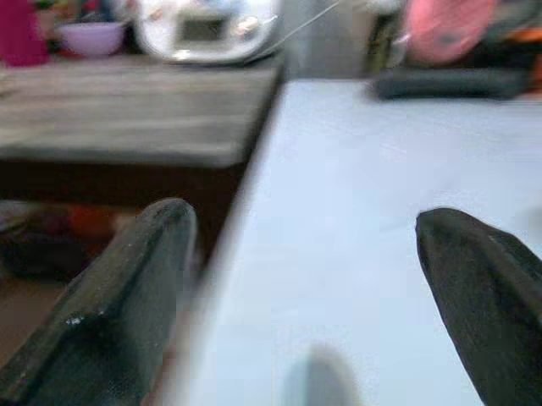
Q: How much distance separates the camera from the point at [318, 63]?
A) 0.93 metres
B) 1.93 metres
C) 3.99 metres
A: A
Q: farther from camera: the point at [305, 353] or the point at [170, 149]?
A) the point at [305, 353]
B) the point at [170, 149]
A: B
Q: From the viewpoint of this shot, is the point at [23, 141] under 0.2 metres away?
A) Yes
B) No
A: B
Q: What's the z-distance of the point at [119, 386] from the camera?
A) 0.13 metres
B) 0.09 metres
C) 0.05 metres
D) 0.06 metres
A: D
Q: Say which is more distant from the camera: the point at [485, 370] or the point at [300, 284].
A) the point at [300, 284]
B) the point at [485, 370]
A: A
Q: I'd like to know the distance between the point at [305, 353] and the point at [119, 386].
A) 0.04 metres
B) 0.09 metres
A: B
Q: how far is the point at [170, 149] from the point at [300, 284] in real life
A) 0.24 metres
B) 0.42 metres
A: A
